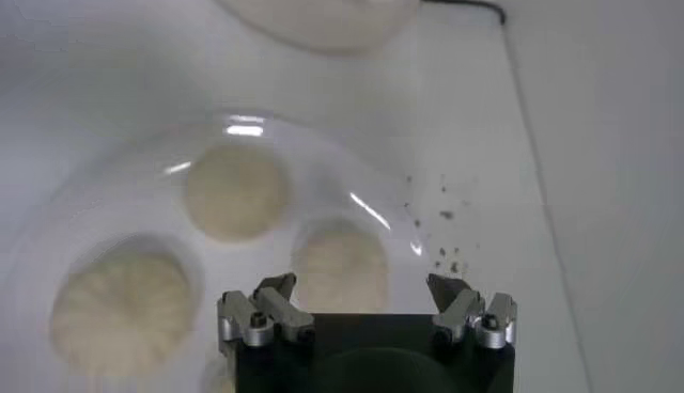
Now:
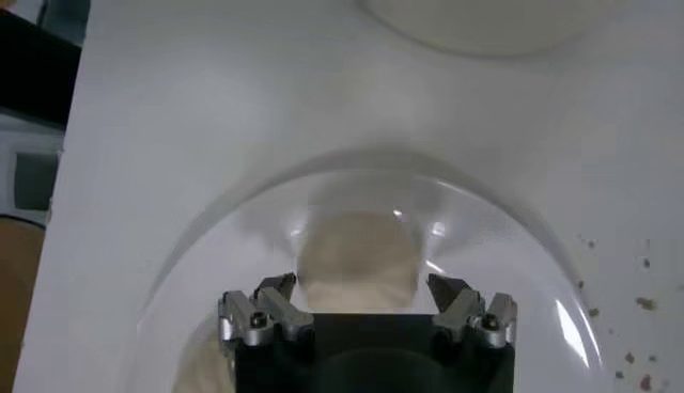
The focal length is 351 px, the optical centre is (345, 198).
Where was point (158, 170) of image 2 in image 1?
[33, 115]
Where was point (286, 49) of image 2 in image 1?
[165, 26]
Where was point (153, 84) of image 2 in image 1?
[26, 40]
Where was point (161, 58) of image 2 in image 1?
[35, 19]
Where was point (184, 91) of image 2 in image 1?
[62, 49]
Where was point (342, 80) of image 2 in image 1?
[215, 53]
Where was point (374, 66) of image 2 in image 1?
[241, 45]
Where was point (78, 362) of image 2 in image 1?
out of view
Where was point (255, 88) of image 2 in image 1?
[137, 53]
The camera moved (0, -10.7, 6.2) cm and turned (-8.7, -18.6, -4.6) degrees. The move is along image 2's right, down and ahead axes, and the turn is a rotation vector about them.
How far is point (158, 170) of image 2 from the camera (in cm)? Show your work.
Match in image 1: (33, 115)
Lens distortion: small
Without the rotation = (33, 115) rotated by (8.7, 18.6, 4.6) degrees = (195, 61)
Shift in y = 61 - 170 = -109 px
Pixels from centre = 61 - 198 = -137 px
Depth = (focal length × move down - pixels from centre × move ahead) / shift = (351 × (-10.7) - (-137) × 6.2) / (-109) = (-3755.7 - (-849.4)) / (-109) = -2906.3 / (-109) = 26.7 cm
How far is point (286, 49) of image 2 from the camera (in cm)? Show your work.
Match in image 1: (165, 26)
Lens distortion: small
Without the rotation = (165, 26) rotated by (8.7, 18.6, 4.6) degrees = (299, -34)
Shift in y = -34 - 49 = -83 px
Pixels from centre = -34 - 198 = -232 px
Depth = (focal length × move down - pixels from centre × move ahead) / shift = (351 × (-10.7) - (-232) × 6.2) / (-83) = (-3755.7 - (-1438.4)) / (-83) = -2317.3 / (-83) = 27.9 cm
